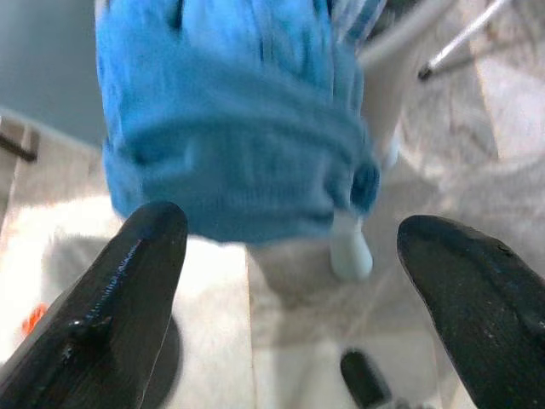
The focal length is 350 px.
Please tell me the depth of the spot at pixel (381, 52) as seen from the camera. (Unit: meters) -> 0.223 m, roughly.
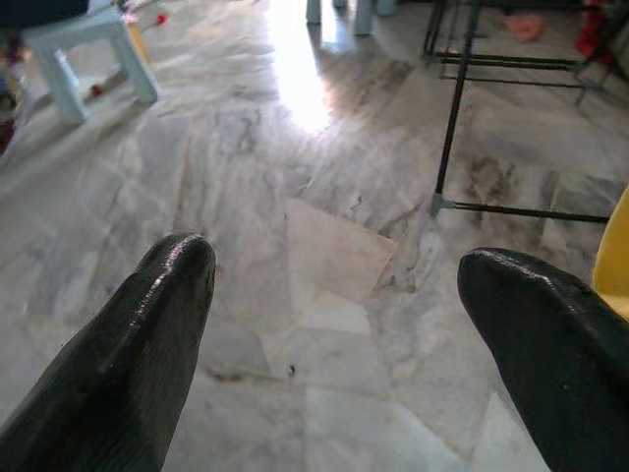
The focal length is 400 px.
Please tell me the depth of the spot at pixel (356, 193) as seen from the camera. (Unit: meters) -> 1.099 m, roughly.
